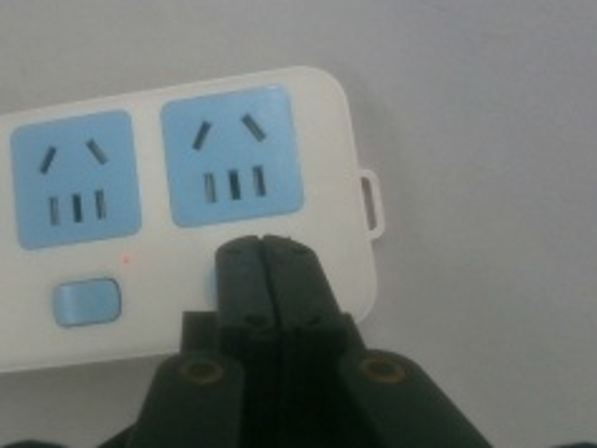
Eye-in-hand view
Q1. Taking depth into account, what's the distance between the spot at <261, 340> and the spot at <390, 191> in inches? A rough figure will do. Number only.
A1. 4

Q2. Depth estimate for the spot at <454, 150>, please. Measure in inches. A rough figure will do. Number only.
A2. 7

Q3. what is distance between the spot at <26, 46> and the spot at <585, 155>
Measure in inches. A rough figure will do. Number only.
A3. 7

